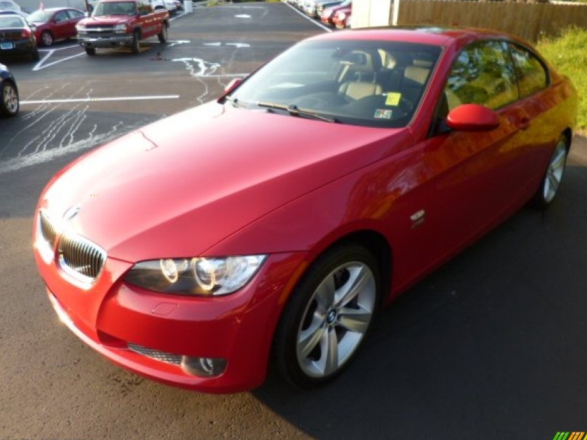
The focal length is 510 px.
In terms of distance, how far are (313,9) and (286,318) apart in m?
31.7

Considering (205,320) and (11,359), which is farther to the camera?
(11,359)

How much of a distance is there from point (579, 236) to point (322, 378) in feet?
9.43

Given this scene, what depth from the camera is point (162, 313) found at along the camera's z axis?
6.77ft

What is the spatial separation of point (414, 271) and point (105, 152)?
2005 mm

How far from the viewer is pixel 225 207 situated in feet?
7.41

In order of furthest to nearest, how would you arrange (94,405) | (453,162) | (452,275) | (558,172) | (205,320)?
(558,172) > (452,275) > (453,162) > (94,405) > (205,320)

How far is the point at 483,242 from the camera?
4121 mm

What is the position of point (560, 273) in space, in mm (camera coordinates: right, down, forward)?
(1947, 386, 3735)

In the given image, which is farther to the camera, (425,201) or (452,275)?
(452,275)

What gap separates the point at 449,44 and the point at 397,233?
1.43 meters

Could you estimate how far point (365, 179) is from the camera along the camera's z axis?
2519mm

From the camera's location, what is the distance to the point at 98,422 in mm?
2436

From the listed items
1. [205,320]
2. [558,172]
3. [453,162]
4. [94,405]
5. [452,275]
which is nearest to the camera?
[205,320]

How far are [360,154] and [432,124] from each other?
59 cm

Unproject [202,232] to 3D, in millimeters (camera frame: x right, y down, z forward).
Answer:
(-382, 54, 2144)

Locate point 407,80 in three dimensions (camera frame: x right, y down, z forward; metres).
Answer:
(0.71, -0.87, 3.16)

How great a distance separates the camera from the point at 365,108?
312cm

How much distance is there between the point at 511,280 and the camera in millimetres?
3621

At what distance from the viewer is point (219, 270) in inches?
81.5

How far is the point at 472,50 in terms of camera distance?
348 centimetres

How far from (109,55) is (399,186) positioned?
16.2 meters

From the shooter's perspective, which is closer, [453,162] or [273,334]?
[273,334]
